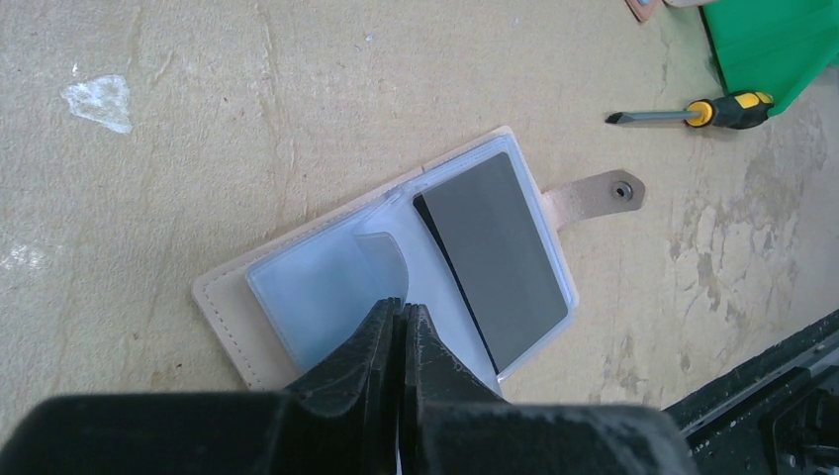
I need to know whether the green bin at (773,35) is less than 20 centimetres from the hand's fingertips. Answer: no
I need to know whether the grey credit card at (473,210) is less than 10 centimetres from the hand's fingertips. Answer: yes
I need to know whether the screwdriver at (738,111) is less than 80 centimetres from the hand's fingertips. Answer: yes
